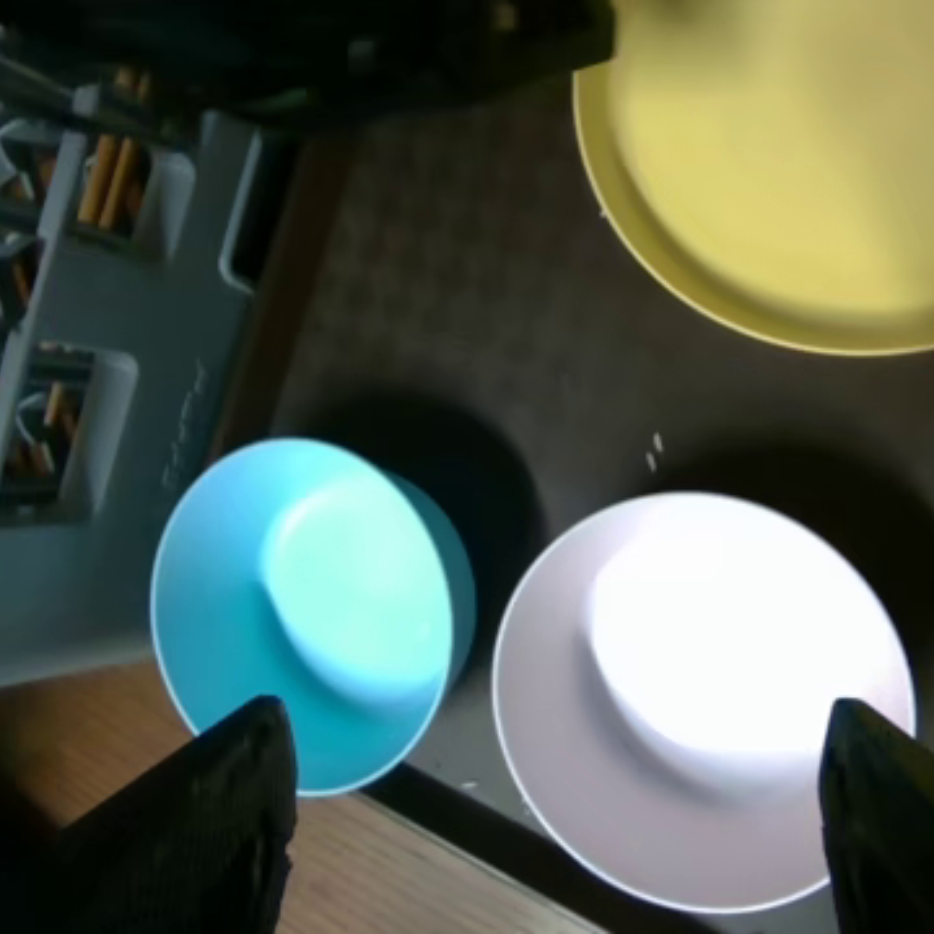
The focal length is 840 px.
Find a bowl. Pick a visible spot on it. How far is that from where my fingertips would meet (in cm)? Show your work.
Where the fingertips would meet: at (545, 772), depth ≈ 9.5 cm
Bowl: at (696, 623), depth ≈ 27.2 cm
Forward = object depth - fingertip depth = 27.2 - 9.5 = 17.7 cm
Right of the fingertips ≈ 4.8 cm
Down from the fingertips ≈ 1.7 cm
Total distance = sqrt(forward^2 + right^2 + down^2) = sqrt(17.7^2 + 4.8^2 + 1.7^2) = 18.4 cm
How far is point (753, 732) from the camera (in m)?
0.27
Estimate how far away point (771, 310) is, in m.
0.27
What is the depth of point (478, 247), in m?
0.31
